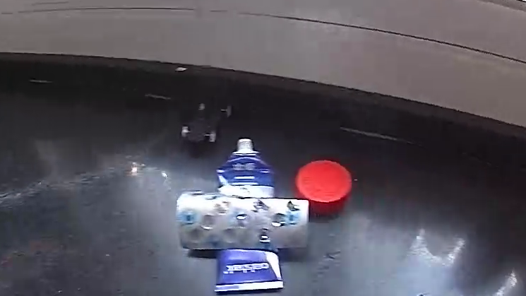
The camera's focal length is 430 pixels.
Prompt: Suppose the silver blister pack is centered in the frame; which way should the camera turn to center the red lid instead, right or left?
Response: right

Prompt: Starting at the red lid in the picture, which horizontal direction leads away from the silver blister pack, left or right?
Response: right

